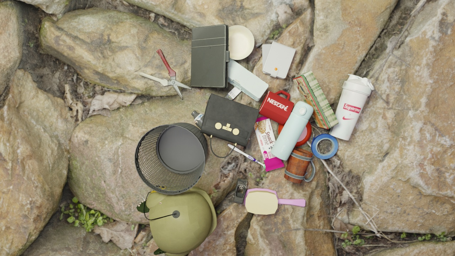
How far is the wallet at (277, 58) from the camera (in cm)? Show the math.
Opposite edges: (275, 41), (275, 77)
Actual size across the line of sight ≈ 12.7 cm
Size in pixels = 77 - 41 = 36 px
Focal length ≈ 330 px
Depth = focal length · actual size / size in pixels = 330 · 12.7 / 36 = 116.4 cm
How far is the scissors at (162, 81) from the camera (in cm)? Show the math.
Opposite edges: (158, 49), (182, 99)
Actual size across the line of sight ≈ 20.2 cm
Size in pixels = √((182 - 158)² + (99 - 49)²) = 55 px
Depth = focal length · actual size / size in pixels = 330 · 20.2 / 55 = 121.2 cm
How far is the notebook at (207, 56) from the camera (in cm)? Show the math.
Opposite edges: (210, 25), (209, 87)
Actual size across the line of sight ≈ 21.4 cm
Size in pixels = √((210 - 209)² + (87 - 25)²) = 62 px
Depth = focal length · actual size / size in pixels = 330 · 21.4 / 62 = 113.9 cm
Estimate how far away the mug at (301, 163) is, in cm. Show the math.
Opposite edges: (298, 147), (298, 183)
Actual size across the line of sight ≈ 12.9 cm
Size in pixels = 183 - 147 = 36 px
Depth = focal length · actual size / size in pixels = 330 · 12.9 / 36 = 118.2 cm
